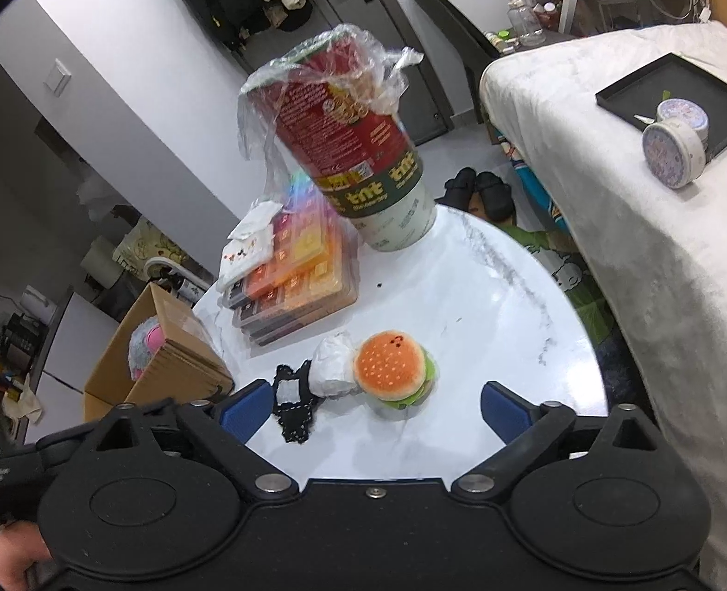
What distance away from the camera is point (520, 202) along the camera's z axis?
3.944 feet

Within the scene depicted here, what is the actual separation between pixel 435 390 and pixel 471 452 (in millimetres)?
54

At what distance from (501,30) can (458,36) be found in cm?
30.2

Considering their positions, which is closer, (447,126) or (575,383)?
(575,383)

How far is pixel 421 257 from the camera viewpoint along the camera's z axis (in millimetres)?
317

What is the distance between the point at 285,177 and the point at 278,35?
1.532 m

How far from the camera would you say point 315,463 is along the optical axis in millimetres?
250

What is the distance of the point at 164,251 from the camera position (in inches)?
40.71

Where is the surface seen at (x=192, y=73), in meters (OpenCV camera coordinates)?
(-0.628, -0.800, 0.949)

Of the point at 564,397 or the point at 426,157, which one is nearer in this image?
the point at 564,397

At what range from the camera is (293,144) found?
0.828 ft

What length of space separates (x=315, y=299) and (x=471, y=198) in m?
1.166

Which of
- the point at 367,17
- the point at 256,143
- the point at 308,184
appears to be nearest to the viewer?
the point at 256,143

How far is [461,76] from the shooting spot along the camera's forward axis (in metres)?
1.458

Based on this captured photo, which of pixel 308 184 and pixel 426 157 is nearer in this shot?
pixel 308 184

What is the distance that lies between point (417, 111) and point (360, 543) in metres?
1.886

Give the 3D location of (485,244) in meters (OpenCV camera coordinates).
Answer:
(0.106, -0.045, 0.288)

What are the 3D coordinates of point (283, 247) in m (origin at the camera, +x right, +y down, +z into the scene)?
(-0.078, -0.047, 0.331)

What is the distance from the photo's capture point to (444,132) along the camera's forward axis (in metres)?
1.702

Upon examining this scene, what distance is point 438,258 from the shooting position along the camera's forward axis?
0.306 m

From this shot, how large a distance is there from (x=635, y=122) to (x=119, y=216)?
2.489 metres

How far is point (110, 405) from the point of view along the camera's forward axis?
15.21 inches

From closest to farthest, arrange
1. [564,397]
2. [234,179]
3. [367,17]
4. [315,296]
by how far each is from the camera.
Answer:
[564,397] → [315,296] → [234,179] → [367,17]
